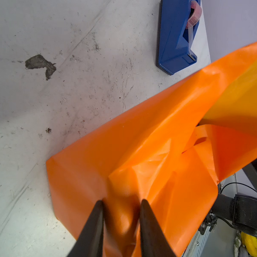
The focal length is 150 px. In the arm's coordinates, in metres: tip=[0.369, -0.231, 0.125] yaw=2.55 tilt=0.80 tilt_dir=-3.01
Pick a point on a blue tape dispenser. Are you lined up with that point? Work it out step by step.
Blue tape dispenser: pixel (176, 37)
Where the gripper would land if it went straight down: (120, 210)
Error right in the image ~ 0.203 m
Error up in the image ~ 0.221 m
Image right, in the arm's axes = (cos(yaw), sin(yaw)) = (cos(2.55), sin(2.55)) = (-0.830, 0.558)
Image up, in the arm's axes = (-sin(yaw), cos(yaw)) = (-0.558, -0.830)
Move = error right * image right + error up * image up = 0.203 * (-0.830, 0.558) + 0.221 * (-0.558, -0.830) = (-0.292, -0.070) m
Target = tip + move = (0.369, -0.231) + (-0.292, -0.070) = (0.077, -0.301) m
Distance to move = sqrt((-0.292)**2 + (-0.070)**2) = 0.300 m
Lined up (within 0.02 m)? 0.300 >= 0.02, so no
